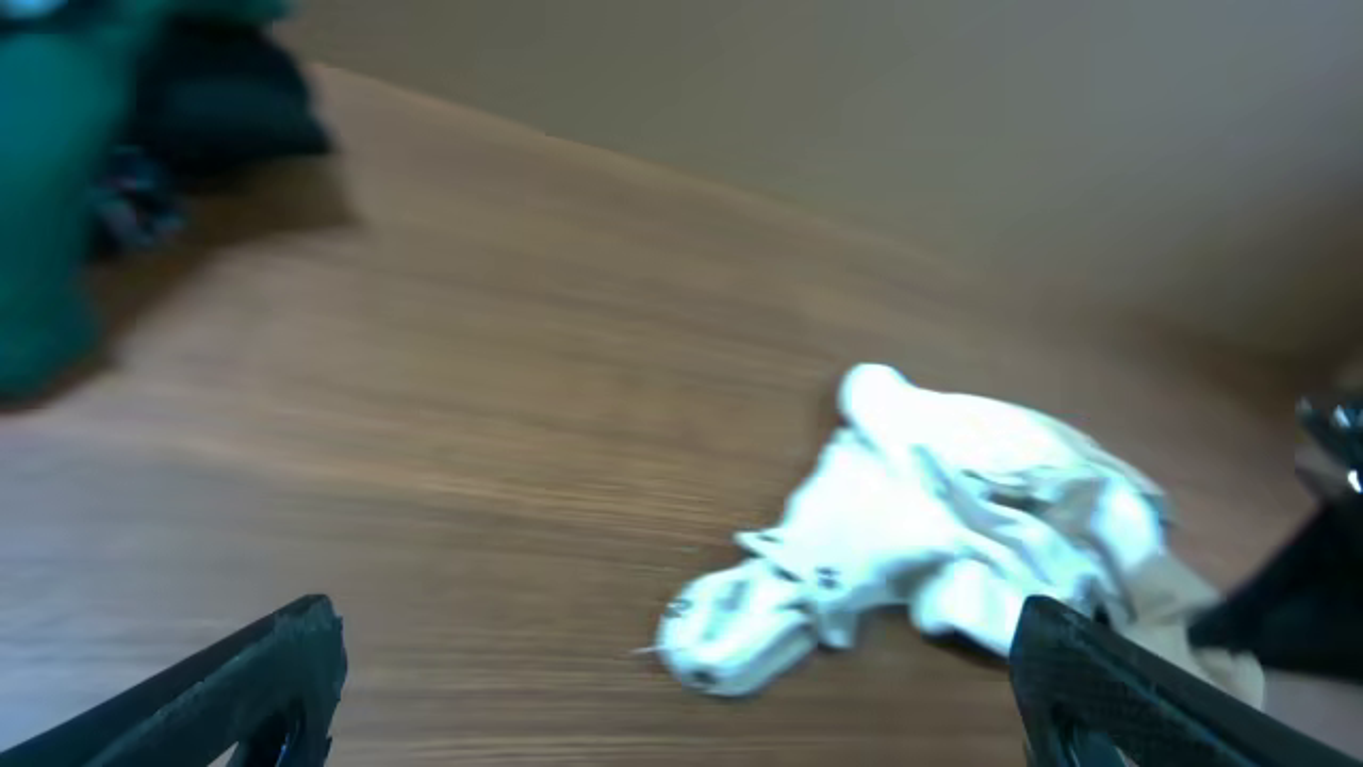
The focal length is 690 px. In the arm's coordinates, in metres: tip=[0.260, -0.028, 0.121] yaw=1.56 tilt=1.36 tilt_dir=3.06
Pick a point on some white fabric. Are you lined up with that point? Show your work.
White fabric: pixel (906, 531)
Spot straight below the gripper: below the image
Gap right in the image ~ 0.143 m
Gap up in the image ~ 0.141 m
Image right, in the arm's axes = (cos(yaw), sin(yaw)) = (cos(1.56), sin(1.56)) = (0.011, 1.000)
Image up, in the arm's axes = (-sin(yaw), cos(yaw)) = (-1.000, 0.011)
Move = gap right * image right + gap up * image up = 0.143 * (0.011, 1.000) + 0.141 * (-1.000, 0.011) = (-0.139, 0.145) m
Target = tip + move = (0.260, -0.028) + (-0.139, 0.145) = (0.121, 0.117) m
Distance to move = sqrt((-0.139)**2 + 0.145**2) = 0.201 m
Lined up (within 0.02 m)? 0.201 >= 0.02, so no
